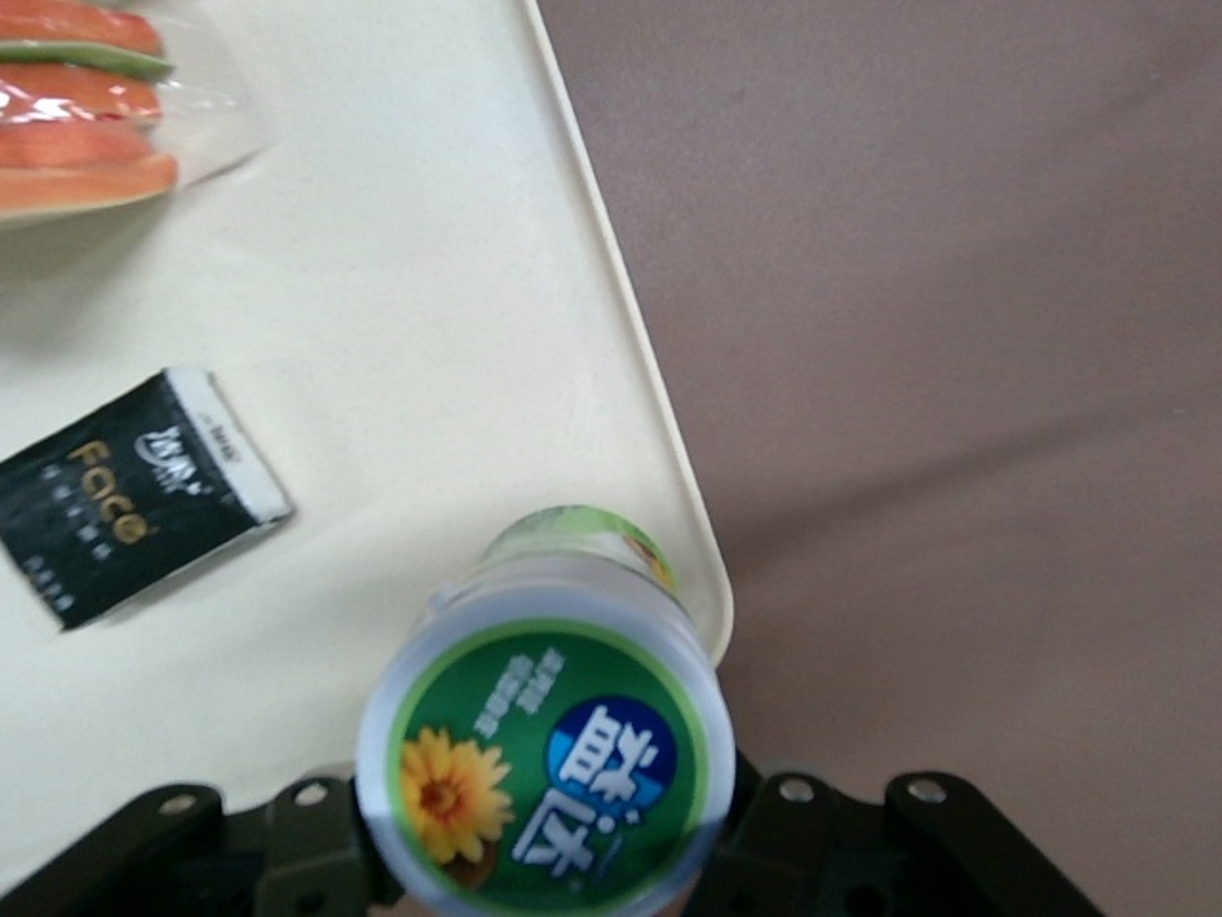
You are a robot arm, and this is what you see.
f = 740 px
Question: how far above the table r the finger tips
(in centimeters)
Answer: 9.4

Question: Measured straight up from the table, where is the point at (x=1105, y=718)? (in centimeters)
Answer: 0.0

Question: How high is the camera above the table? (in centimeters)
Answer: 24.0

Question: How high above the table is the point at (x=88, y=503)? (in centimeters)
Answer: 3.0

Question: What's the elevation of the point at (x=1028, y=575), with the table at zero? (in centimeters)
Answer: 0.0

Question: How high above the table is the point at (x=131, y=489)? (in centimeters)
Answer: 3.0

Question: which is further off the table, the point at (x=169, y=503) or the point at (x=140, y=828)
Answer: point at (x=140, y=828)

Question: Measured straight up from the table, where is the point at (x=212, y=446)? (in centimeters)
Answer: 2.6

